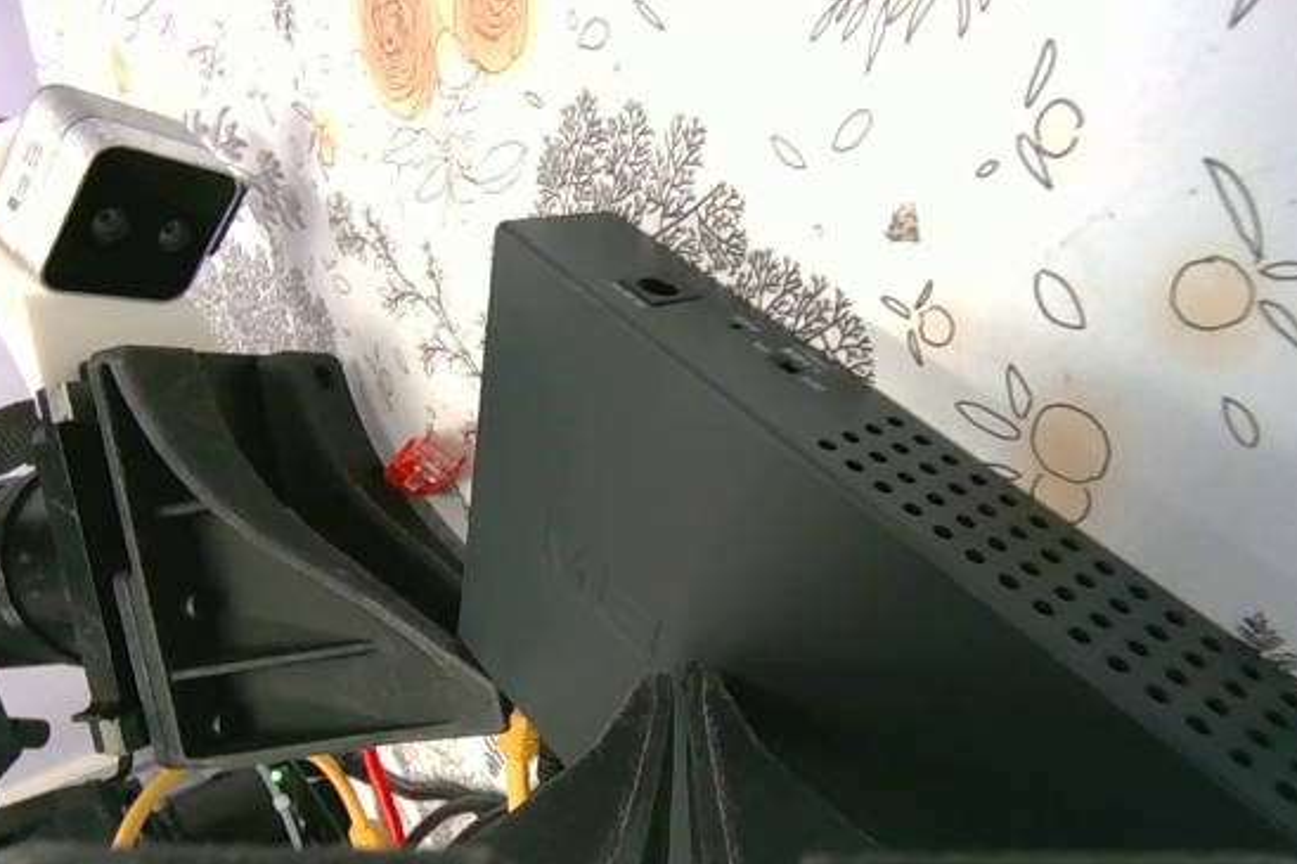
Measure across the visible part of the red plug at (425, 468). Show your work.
Actual size ≈ 1.6 cm
Endpoints: (399, 454), (451, 483)
Size in the image = √((451 - 399)² + (483 - 454)²) = 60 px
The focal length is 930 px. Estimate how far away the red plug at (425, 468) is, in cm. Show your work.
Depth = focal length · actual size / size in the image = 930 · 1.6 / 60 = 24.8 cm
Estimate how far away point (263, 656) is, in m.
0.219
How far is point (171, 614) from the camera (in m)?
0.217
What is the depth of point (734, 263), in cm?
15.2
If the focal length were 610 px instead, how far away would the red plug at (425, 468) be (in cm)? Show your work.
Depth = focal length · actual size / size in the image = 610 · 1.6 / 60 = 16.3 cm
